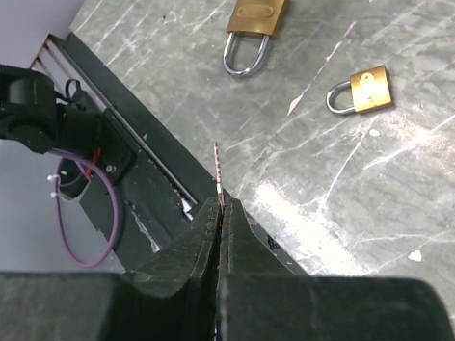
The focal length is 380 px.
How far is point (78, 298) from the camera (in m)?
0.033
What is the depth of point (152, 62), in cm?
53.0
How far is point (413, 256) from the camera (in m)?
0.291
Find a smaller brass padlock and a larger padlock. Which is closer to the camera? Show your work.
Smaller brass padlock: at (368, 86), depth ~ 33.0 cm
Larger padlock: at (259, 9), depth ~ 41.9 cm
Compare the depths: 33.0 < 41.9
Closer to the camera: smaller brass padlock
